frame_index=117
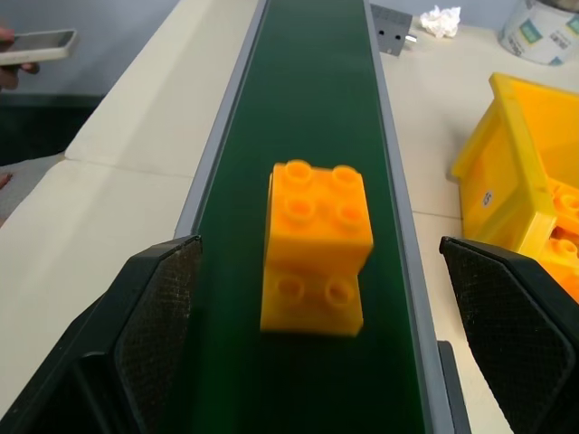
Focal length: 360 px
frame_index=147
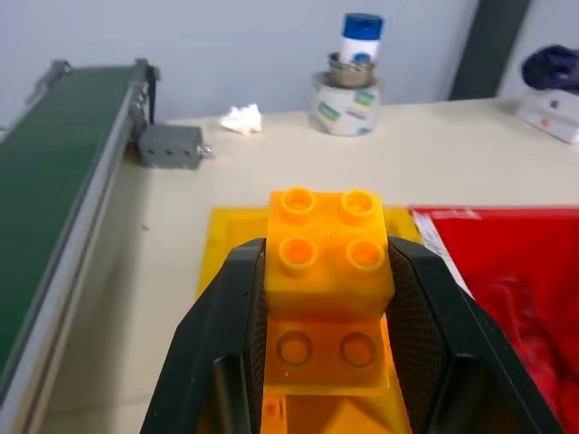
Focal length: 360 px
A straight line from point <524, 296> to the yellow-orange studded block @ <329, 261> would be 18.9 cm long.
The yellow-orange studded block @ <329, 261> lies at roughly 8.8 cm from the camera.
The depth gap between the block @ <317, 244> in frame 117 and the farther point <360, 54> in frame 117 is 13.8 cm.
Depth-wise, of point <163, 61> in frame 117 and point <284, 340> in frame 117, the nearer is point <284, 340> in frame 117.
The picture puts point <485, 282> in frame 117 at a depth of 8.1 cm.
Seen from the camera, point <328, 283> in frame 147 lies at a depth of 8.4 cm.
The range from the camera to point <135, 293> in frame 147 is 26.0 cm.
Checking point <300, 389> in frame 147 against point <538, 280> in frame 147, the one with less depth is point <300, 389> in frame 147.
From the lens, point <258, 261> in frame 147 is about 8.3 cm away.
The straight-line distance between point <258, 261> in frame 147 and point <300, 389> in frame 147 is 3.4 cm.
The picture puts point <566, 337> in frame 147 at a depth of 21.6 cm.
